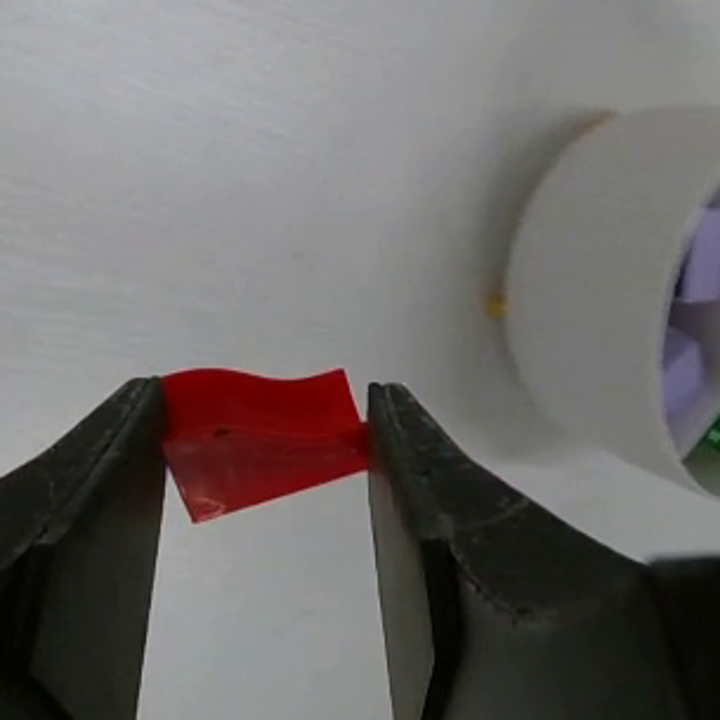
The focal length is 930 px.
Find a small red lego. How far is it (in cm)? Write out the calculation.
Location: (258, 440)
Edges: (163, 455), (353, 397)
Size in the image = √((353 - 163)² + (455 - 397)²) = 199 px
True size ≈ 3.2 cm
Depth = focal length × true size / size in the image = 930 × 3.2 / 199 = 15.0 cm
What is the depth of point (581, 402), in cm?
34.2
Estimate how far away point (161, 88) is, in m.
0.30
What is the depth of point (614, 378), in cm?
31.8
